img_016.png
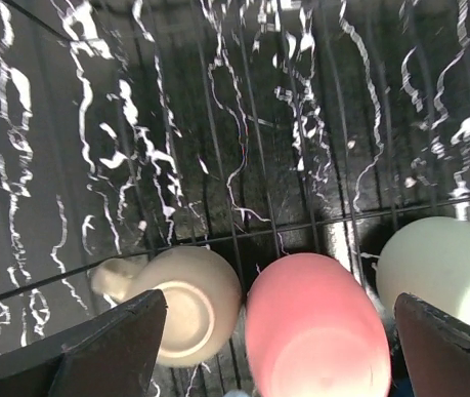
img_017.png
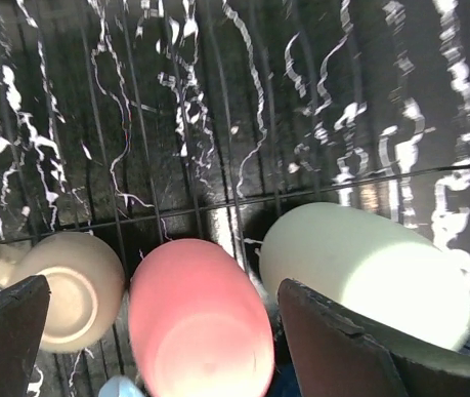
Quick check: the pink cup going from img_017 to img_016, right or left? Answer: Right
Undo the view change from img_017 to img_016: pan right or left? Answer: Right
